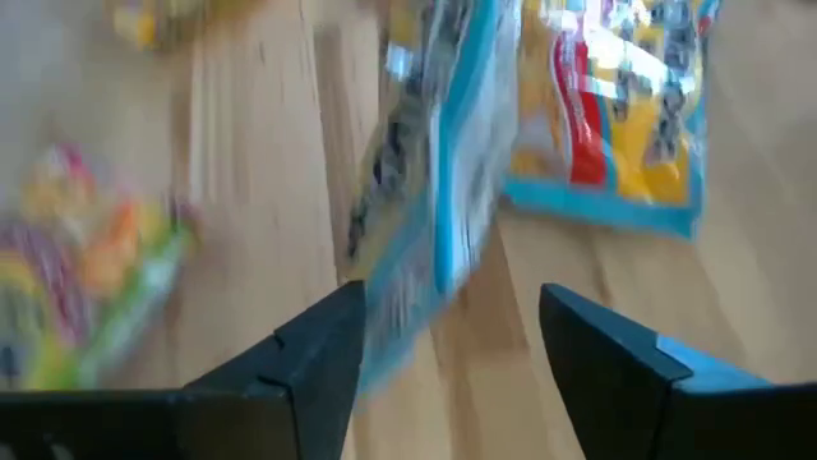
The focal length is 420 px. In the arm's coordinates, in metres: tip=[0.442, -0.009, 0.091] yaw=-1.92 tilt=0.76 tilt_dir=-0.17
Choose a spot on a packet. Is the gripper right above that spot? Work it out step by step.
Packet: pixel (608, 166)
Spot straight below the gripper: (455, 300)
Gap right in the image ≈ 0.064 m
Gap up in the image ≈ 0.070 m
Image right, in the arm's axes = (cos(yaw), sin(yaw)) = (cos(-1.92), sin(-1.92)) = (-0.342, -0.940)
Image up, in the arm's axes = (-sin(yaw), cos(yaw)) = (0.940, -0.342)
Move = gap right × image right + gap up × image up = 0.064 × (-0.342, -0.940) + 0.070 × (0.940, -0.342) = (0.044, -0.084) m
New position = tip + move = (0.442, -0.009) + (0.044, -0.084) = (0.486, -0.093) m
Length of the move = √(0.044² + (-0.084)²) = 0.095 m
Lined up (within 0.02 m)? 0.095 ≥ 0.02, so no
